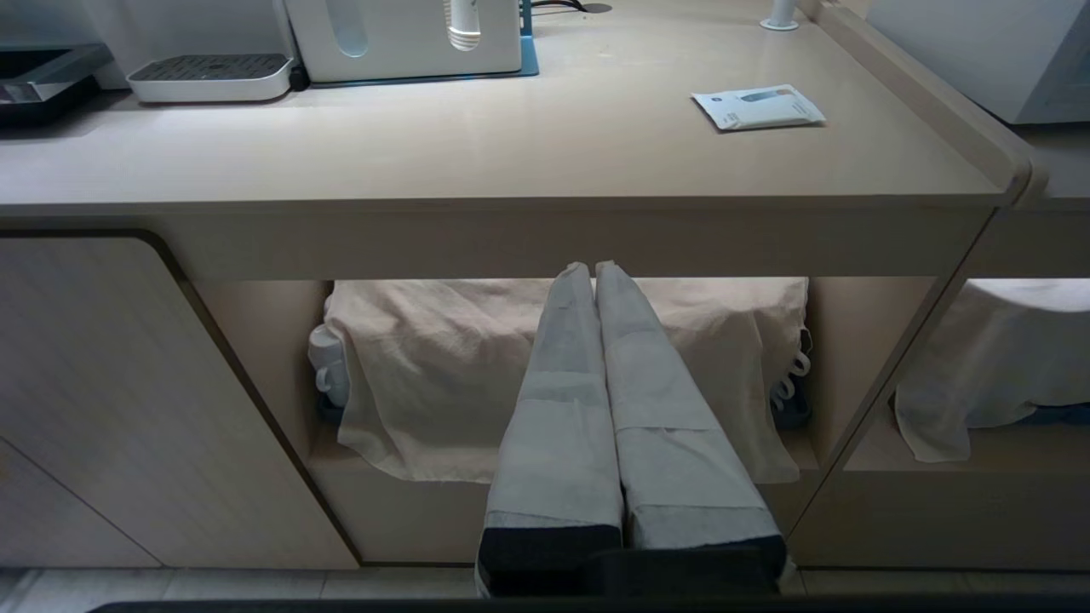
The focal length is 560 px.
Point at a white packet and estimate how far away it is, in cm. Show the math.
Position in the image: (743, 109)
Endpoints: (706, 112), (812, 103)
Size in the image = √((812 − 706)² + (112 − 103)²) = 106 px
Actual size ≈ 12.4 cm
Distance = focal length × actual size / size in the image = 560 × 12.4 / 106 = 65.5 cm
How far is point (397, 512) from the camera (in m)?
0.972
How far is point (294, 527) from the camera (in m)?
0.998
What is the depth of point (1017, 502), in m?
0.913
